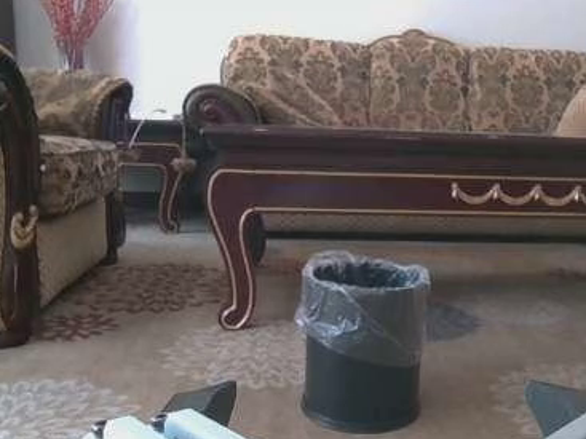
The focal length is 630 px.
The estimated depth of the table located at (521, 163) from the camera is 1.57 meters.
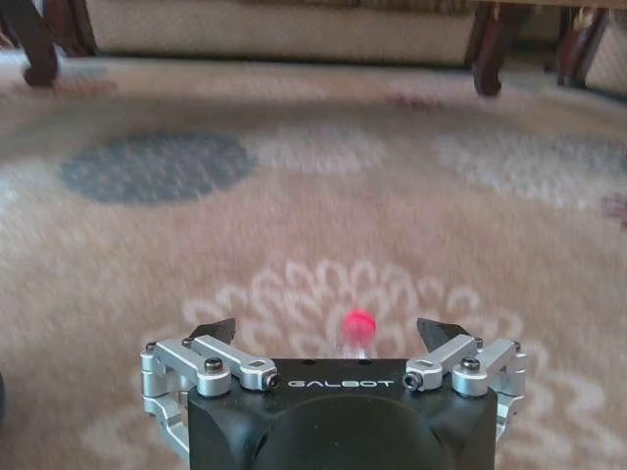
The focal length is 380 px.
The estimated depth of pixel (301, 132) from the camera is 0.96 meters.
